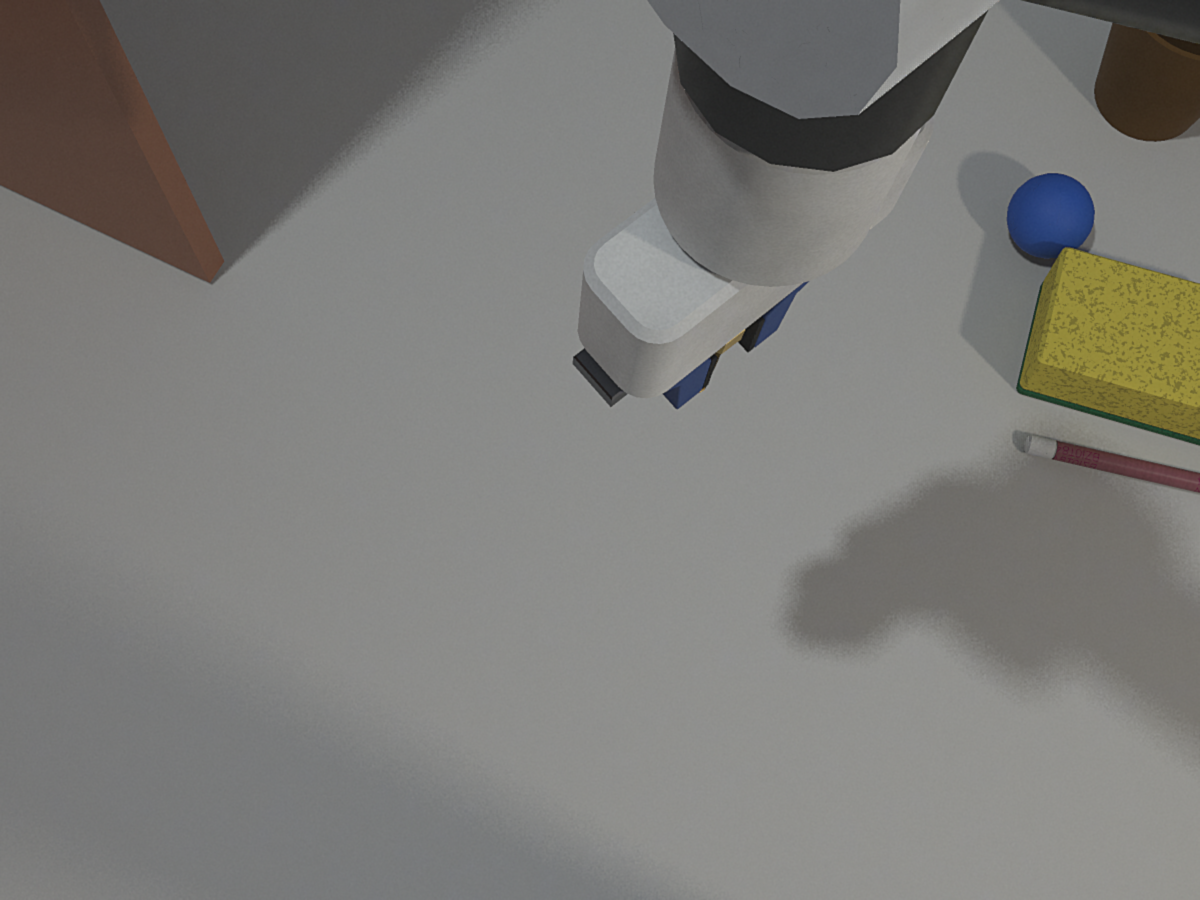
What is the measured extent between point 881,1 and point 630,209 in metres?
0.597

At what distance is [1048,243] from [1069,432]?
0.095m

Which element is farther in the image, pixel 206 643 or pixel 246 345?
pixel 246 345

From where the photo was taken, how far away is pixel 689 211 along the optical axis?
30.4 cm

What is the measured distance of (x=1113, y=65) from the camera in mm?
761

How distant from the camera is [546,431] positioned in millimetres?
730

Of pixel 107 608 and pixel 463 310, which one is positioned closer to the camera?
pixel 107 608

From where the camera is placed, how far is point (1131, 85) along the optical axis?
29.72 inches

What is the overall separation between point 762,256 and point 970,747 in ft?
1.419

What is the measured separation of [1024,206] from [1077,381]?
9.5 cm

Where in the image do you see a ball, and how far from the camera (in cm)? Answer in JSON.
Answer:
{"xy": [1050, 215], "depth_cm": 73.1}

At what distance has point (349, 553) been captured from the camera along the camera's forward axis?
2.320ft

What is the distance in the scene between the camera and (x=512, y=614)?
0.697 meters

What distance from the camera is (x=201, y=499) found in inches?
28.20

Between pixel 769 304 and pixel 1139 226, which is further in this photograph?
pixel 1139 226

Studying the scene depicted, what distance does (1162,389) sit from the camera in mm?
697

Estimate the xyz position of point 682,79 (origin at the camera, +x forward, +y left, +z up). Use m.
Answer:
(0.269, -0.015, 0.067)

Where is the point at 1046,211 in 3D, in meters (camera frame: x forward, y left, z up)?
(0.732, -0.220, 0.118)
